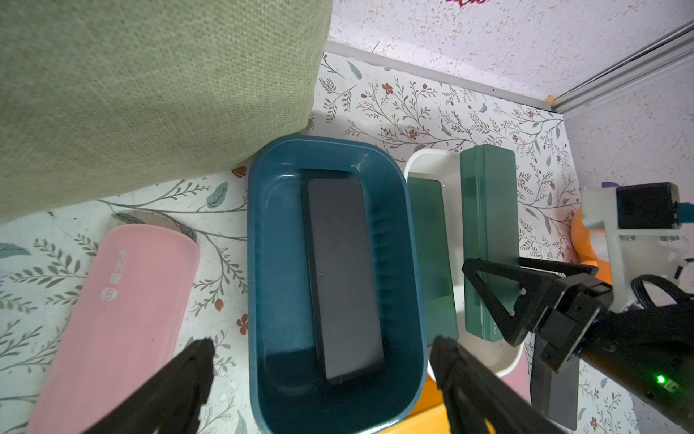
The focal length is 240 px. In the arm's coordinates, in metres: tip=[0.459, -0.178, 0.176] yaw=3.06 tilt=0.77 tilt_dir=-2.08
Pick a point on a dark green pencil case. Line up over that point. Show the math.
Dark green pencil case: pixel (488, 226)
Where the gripper would land: (269, 304)
Offset right in the image ≈ 0.210 m
Offset up in the image ≈ 0.072 m
Image right, in the arm's axes = (cos(yaw), sin(yaw)) = (cos(3.06), sin(3.06)) = (-0.997, 0.082)
Image up, in the arm's axes = (-sin(yaw), cos(yaw)) = (-0.082, -0.997)
Move = offset right × image right + offset up × image up = 0.210 × (-0.997, 0.082) + 0.072 × (-0.082, -0.997) = (-0.215, -0.055) m
Target = tip + move = (0.459, -0.178) + (-0.215, -0.055) = (0.244, -0.233) m
Length of the move = √((-0.215)² + (-0.055)²) = 0.222 m
Already lined up (within 0.02 m)? 0.222 ≥ 0.02, so no
